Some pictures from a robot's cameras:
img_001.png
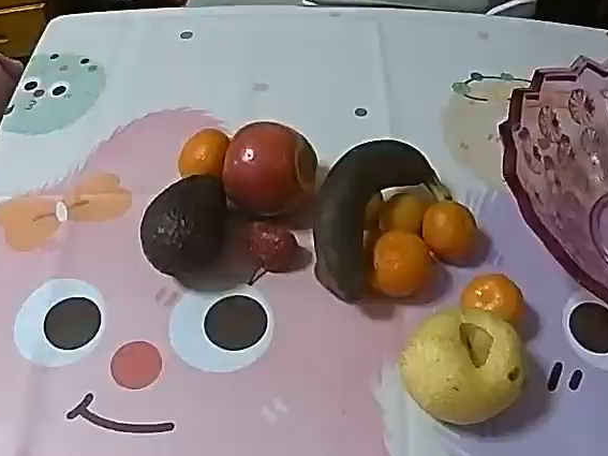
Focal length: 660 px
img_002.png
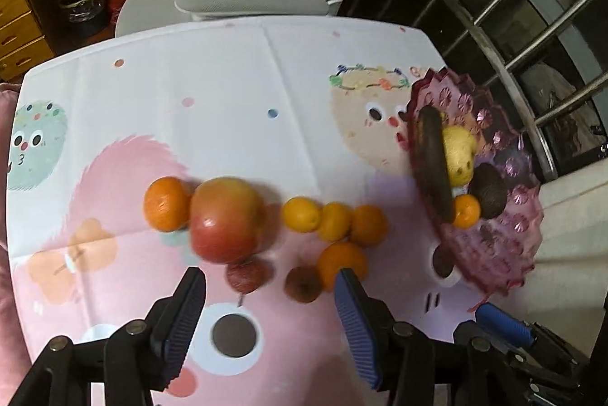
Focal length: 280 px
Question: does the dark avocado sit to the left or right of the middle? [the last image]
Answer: right

